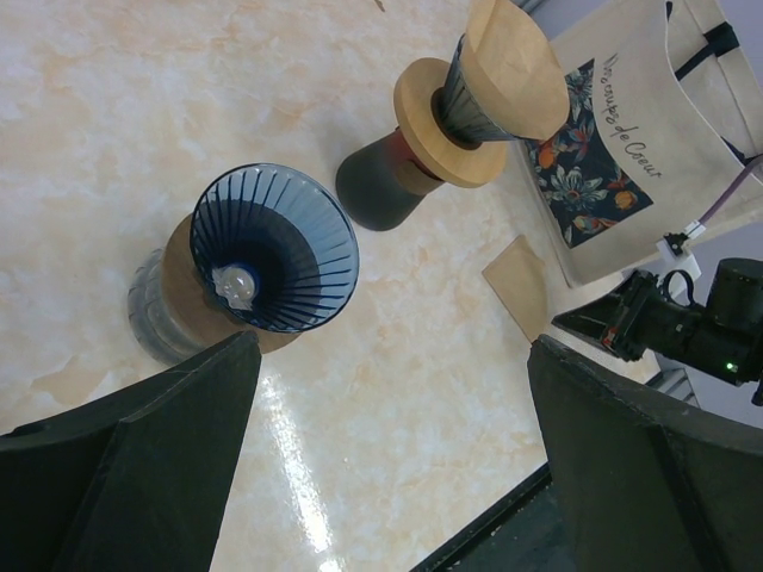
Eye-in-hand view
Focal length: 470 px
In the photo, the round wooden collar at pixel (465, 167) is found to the right of the gripper.
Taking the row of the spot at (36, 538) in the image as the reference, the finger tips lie above it.
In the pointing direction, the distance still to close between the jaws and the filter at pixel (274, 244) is 13.3 cm.
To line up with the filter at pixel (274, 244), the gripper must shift left.
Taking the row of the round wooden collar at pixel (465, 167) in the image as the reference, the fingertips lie below it.
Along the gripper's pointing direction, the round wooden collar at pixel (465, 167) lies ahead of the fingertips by 24.4 cm.
